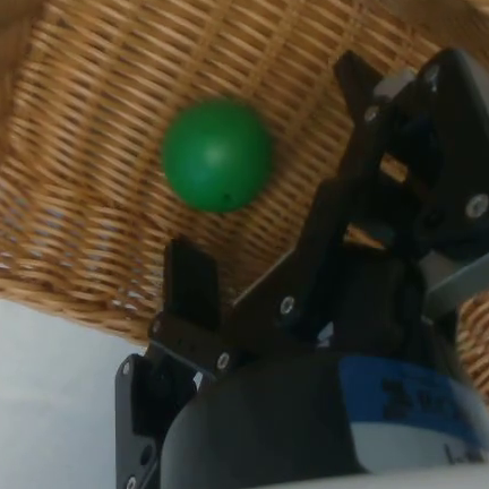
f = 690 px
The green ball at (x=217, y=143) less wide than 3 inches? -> yes
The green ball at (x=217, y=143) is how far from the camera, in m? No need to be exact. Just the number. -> 0.26
